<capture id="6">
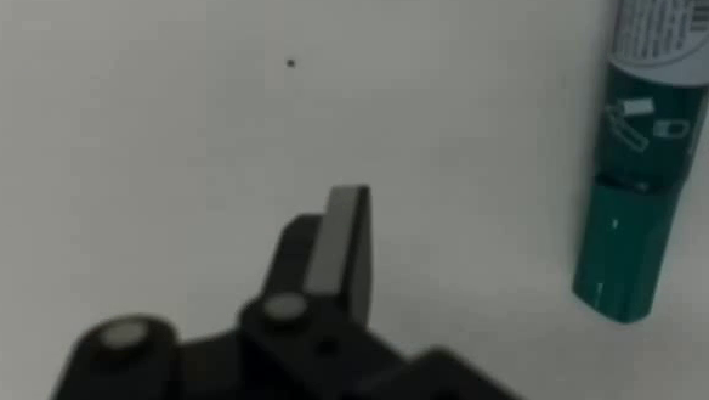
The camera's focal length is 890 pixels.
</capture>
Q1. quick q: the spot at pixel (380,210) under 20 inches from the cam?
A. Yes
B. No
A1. A. Yes

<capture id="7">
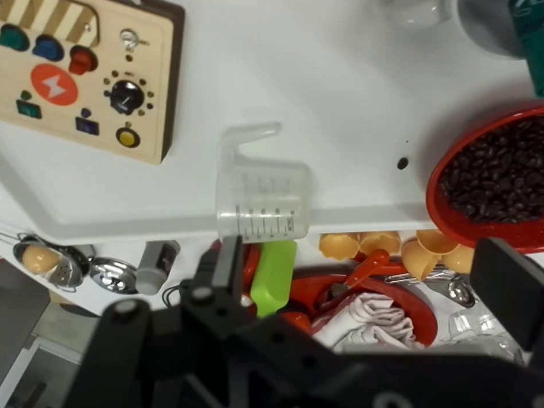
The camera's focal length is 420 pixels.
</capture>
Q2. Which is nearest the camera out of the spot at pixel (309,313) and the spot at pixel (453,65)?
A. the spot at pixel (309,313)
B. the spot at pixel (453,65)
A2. B. the spot at pixel (453,65)

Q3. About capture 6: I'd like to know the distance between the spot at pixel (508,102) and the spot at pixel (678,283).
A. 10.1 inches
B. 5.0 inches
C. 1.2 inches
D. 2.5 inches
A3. D. 2.5 inches

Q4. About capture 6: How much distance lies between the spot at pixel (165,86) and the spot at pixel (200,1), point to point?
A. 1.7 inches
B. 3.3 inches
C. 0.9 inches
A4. C. 0.9 inches

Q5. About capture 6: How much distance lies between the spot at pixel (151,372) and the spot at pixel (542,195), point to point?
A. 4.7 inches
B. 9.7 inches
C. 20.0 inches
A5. A. 4.7 inches

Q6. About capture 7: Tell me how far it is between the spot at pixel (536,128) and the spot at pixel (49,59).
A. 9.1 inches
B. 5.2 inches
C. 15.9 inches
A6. C. 15.9 inches

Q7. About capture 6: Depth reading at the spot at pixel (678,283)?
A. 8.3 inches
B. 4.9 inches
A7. A. 8.3 inches

